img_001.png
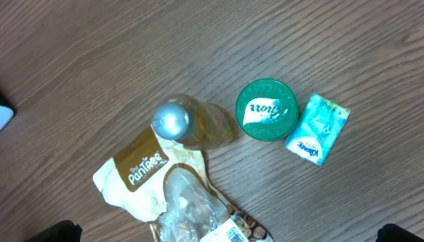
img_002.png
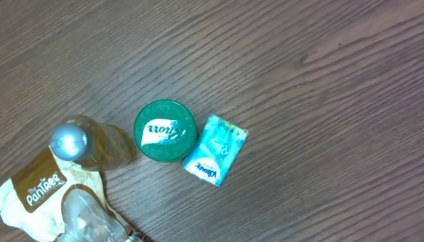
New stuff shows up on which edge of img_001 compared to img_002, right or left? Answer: left
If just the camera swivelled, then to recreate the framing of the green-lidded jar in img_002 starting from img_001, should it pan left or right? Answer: right
